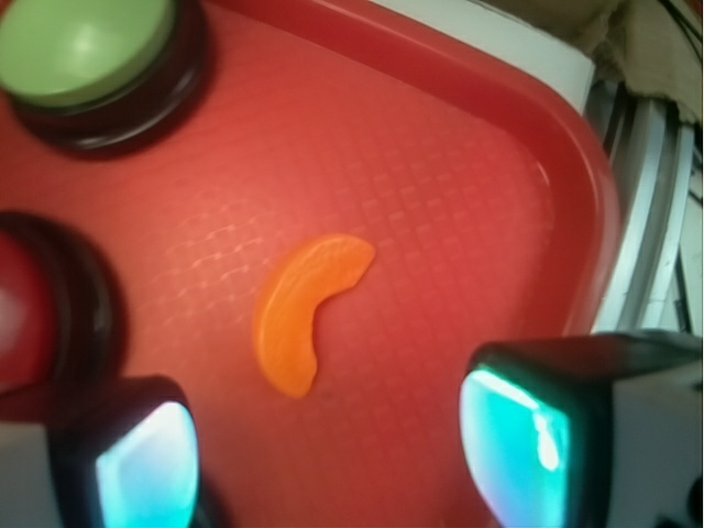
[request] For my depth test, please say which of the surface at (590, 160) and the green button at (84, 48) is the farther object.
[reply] The surface at (590, 160) is the farther one.
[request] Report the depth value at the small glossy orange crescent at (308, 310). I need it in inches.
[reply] I'd say 5.0 inches.
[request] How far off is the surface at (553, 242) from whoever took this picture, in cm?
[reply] Somewhere near 14.6 centimeters.
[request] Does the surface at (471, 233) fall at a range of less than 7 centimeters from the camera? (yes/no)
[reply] No
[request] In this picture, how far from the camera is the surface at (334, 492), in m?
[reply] It's 0.131 meters away.
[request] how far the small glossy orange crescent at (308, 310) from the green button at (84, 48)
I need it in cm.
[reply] 11.9 centimeters
